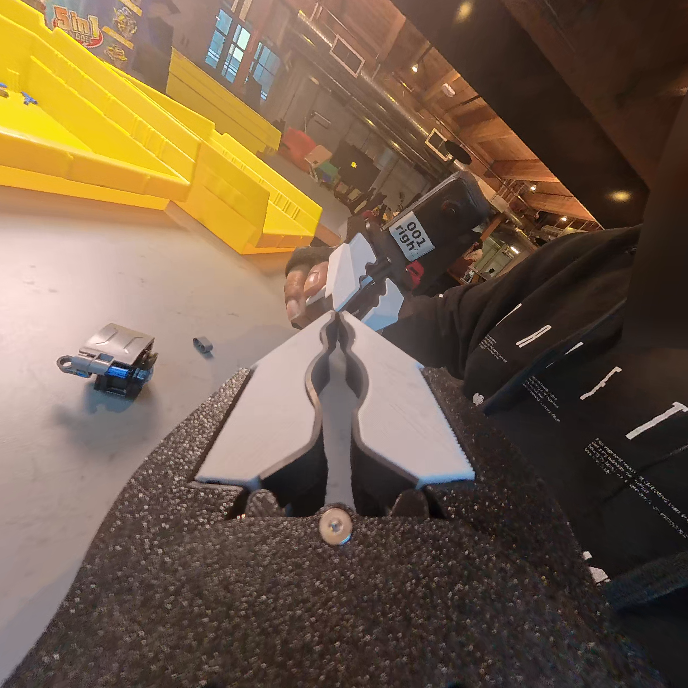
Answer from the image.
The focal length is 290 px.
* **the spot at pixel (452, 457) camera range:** 6.9 centimetres.
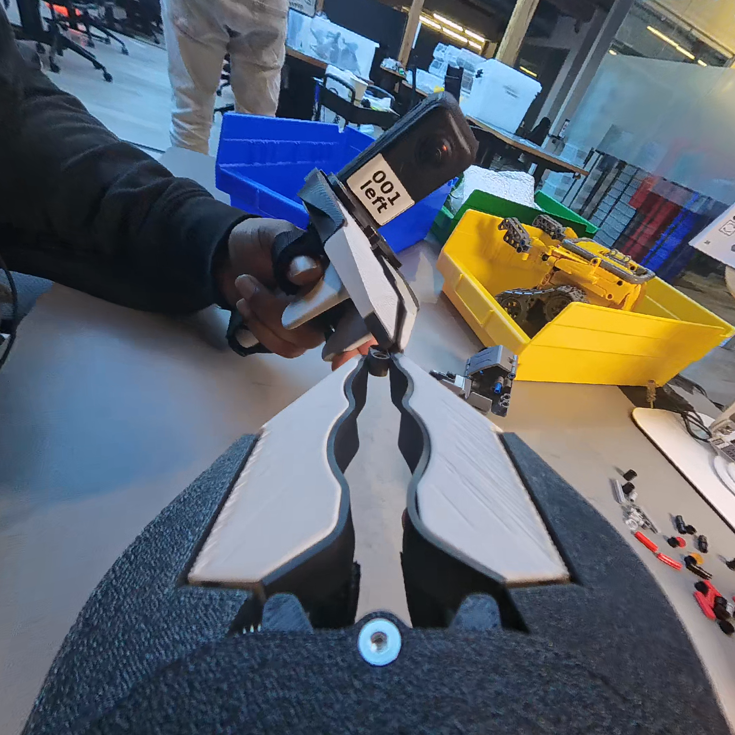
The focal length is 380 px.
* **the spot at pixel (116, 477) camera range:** 20.2 centimetres.
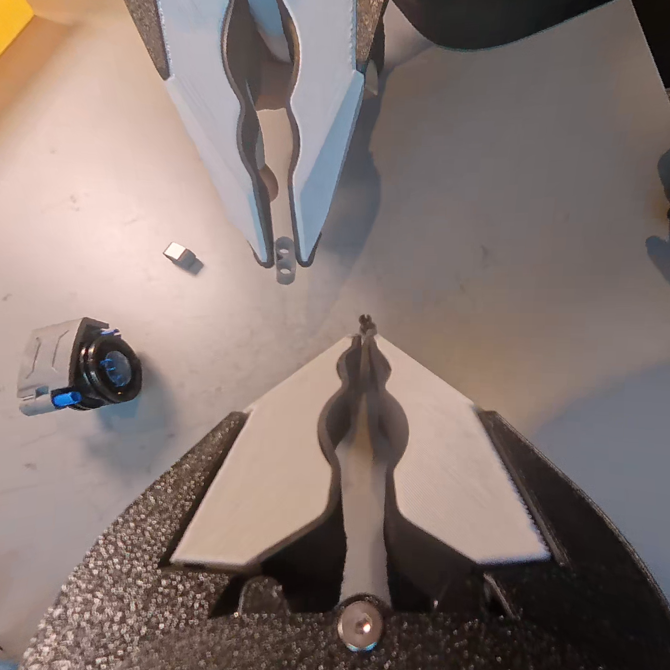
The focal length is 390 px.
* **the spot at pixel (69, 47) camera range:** 32.1 centimetres.
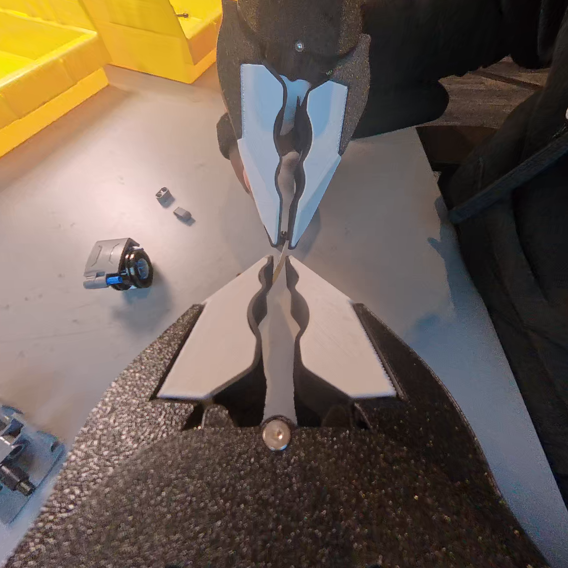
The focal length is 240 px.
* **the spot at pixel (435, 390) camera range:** 6.5 centimetres.
